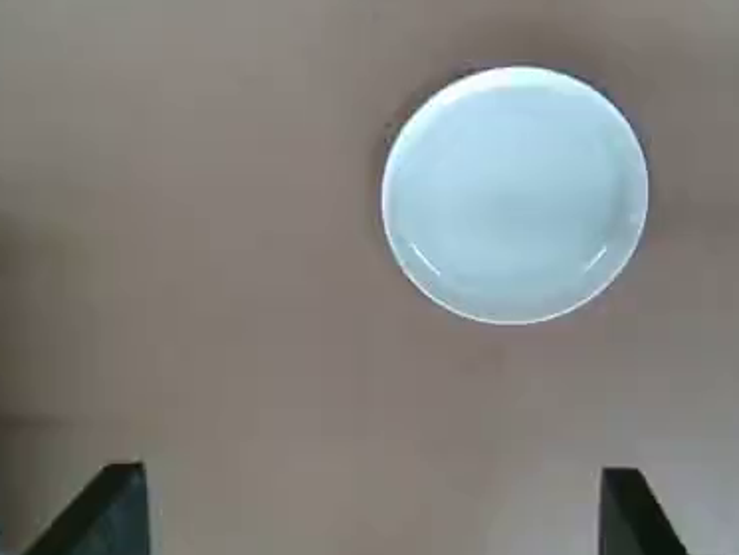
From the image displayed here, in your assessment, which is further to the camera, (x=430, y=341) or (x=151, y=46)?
(x=430, y=341)

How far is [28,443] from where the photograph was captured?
0.646 metres

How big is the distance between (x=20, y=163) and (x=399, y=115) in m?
0.273

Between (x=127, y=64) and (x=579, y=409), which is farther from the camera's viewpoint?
(x=579, y=409)

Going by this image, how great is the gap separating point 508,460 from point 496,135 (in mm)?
270

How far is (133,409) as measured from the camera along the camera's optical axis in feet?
2.068

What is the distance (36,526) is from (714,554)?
1.893 ft

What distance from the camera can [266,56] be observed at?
0.524 meters

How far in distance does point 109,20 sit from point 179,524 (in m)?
0.409

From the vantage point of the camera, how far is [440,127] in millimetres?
524

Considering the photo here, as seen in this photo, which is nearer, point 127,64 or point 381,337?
point 127,64

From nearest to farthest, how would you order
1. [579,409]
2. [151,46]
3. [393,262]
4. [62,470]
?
1. [151,46]
2. [393,262]
3. [579,409]
4. [62,470]

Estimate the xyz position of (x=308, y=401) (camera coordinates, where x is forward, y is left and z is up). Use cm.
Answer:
(62.0, 4.8, -9.7)

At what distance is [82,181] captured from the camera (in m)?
0.564

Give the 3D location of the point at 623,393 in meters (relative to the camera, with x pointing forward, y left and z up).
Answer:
(0.604, -0.201, -0.092)

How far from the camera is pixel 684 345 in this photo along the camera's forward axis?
1.924 ft

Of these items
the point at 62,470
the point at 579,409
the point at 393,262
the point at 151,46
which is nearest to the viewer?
the point at 151,46

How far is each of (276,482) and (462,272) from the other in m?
0.239

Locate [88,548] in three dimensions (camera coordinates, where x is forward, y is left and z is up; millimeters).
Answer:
(121, 42, -41)

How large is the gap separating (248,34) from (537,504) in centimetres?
43.7

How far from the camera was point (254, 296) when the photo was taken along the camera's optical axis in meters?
0.589

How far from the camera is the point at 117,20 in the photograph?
20.50 inches

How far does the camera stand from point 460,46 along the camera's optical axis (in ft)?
1.685
